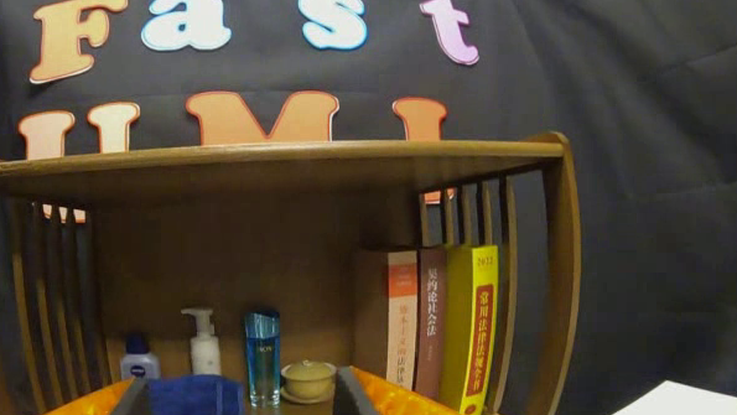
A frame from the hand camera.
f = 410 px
Estimate the real-world distance between the little cup located at (310,380) and pixel (195,348). Answer in a sentence.
=> In the real scene, the little cup located at (310,380) and pixel (195,348) are separated by 19 centimetres, point to point.
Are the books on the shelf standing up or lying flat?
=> The books are standing upright.
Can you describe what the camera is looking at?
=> The view shows a brown wooden shelf unit with slatted sides, holding some books, several bottles, a small lidded pot and a piece of blue cloth. Behind it is a plain backdrop with large decorative letters on it, and parts of the gripper show at the bottom edge.
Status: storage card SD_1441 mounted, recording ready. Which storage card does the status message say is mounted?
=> The mounted storage card is SD_1441.
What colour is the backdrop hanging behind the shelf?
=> The backdrop is black.
how far between pixel (470,91) and pixel (87,265)
Tell me briefly.
=> The distance of pixel (470,91) from pixel (87,265) is about 107 centimetres.
So how far away from us is the little cup located at (310,380) in this picture? Answer in a sentence.
=> Judging by eye, the little cup located at (310,380) is 56 centimetres from the camera.
